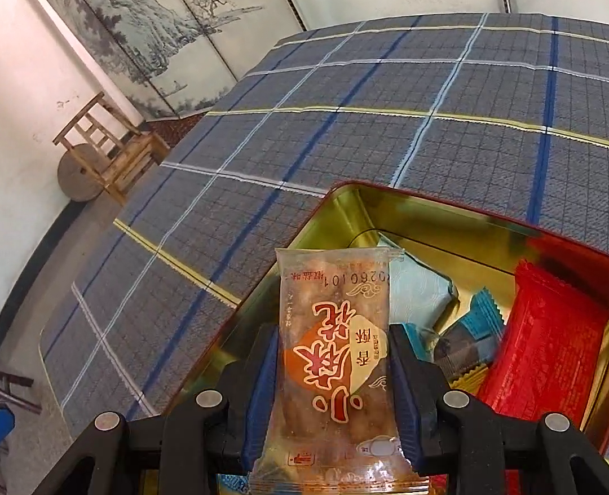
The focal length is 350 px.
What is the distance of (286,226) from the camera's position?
27.3 centimetres

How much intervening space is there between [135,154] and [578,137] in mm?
1870

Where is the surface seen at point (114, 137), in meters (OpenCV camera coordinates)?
(-1.112, -0.626, 1.729)

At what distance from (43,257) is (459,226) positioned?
3.197 m

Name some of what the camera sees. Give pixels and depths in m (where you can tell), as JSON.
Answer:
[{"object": "clear snack packet", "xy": [334, 368]}, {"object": "gold tin", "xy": [441, 222], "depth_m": 0.170}]

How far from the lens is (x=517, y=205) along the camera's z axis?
19.1cm

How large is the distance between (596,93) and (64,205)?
3.215 m

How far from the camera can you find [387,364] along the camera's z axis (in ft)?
0.339

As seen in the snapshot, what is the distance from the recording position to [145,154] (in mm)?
1684

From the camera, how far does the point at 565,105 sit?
0.215 m

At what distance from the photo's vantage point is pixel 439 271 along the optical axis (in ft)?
0.618

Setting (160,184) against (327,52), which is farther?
(327,52)

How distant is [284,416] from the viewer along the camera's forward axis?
0.339 ft

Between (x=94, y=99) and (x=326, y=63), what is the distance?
182.9cm

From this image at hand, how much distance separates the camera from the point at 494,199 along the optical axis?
0.663 feet

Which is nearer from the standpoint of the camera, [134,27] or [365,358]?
[365,358]

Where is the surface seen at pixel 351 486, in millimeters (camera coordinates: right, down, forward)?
(14, 79, 94)
